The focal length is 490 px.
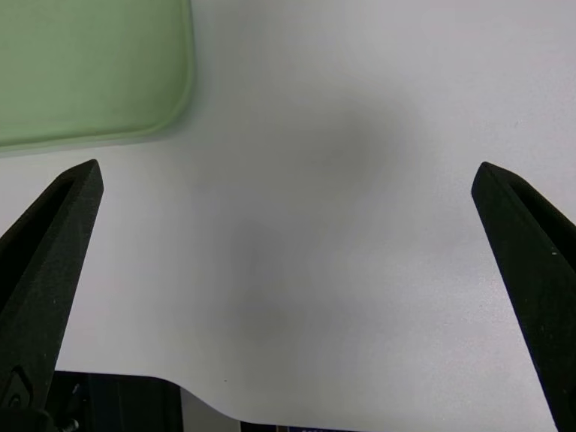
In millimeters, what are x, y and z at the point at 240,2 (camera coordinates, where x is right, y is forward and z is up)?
(-25, 253, 113)

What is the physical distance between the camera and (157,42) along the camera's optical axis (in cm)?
26.3

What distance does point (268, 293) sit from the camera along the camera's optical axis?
27.0cm

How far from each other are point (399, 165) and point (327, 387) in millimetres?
125

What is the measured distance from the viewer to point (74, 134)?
0.281m

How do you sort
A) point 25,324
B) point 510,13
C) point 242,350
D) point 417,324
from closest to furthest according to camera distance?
point 25,324, point 510,13, point 417,324, point 242,350

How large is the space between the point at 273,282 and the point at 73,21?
0.191 m

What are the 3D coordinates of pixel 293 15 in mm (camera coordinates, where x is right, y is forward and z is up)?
(2, 248, 103)

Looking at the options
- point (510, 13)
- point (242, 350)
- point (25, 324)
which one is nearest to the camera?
point (25, 324)

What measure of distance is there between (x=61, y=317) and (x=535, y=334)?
9.1 cm

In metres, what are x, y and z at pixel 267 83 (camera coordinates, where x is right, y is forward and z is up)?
(-0.011, 0.255, 0.070)

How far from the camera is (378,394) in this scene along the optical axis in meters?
0.265

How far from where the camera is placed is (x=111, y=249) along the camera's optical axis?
0.287 m

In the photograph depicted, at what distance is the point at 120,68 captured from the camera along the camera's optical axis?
0.884ft

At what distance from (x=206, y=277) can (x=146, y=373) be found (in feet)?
0.243

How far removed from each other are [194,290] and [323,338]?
77mm

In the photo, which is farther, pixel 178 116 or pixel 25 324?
pixel 178 116

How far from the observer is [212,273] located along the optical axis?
0.276m

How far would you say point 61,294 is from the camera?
93 mm

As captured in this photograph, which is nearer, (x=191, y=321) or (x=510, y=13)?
(x=510, y=13)

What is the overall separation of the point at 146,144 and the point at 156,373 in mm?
137

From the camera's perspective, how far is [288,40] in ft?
0.822
